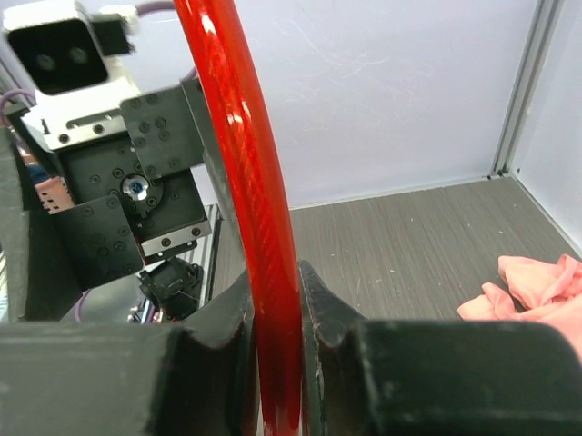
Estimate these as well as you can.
What's the camera's distance to the spot at pixel [545, 319]? Give it in centimeters. Round it. Number only.
50
Would you say the spot at pixel [247, 197] lies more than 4 centimeters from where the camera is?
yes
At what distance from the camera does the spot at pixel [315, 411] appear? Give it in centimeters. Round it. Number only.
7
Is the spot at pixel [283, 242] more distant from the camera than 20 centimeters?
no
Estimate the distance that separates the spot at pixel [283, 242] and the spot at pixel [315, 411]. Give it in centimeters. Round it. Number only.
4
